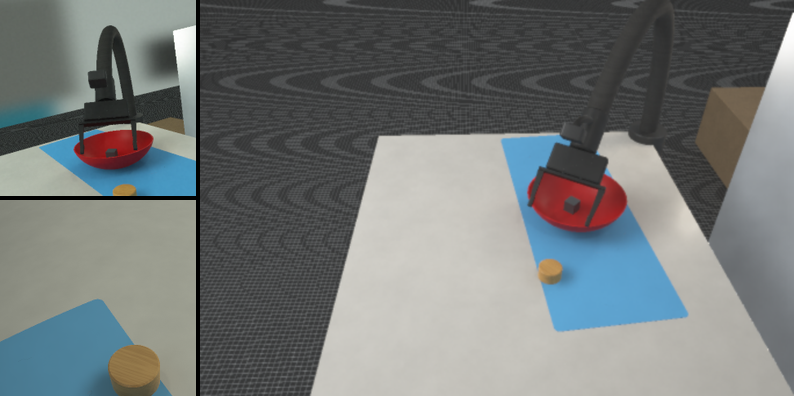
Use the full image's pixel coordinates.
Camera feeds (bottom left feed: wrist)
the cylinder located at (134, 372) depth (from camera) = 7.7 inches
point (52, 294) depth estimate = 12.8 inches
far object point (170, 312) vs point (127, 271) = Point (127, 271)
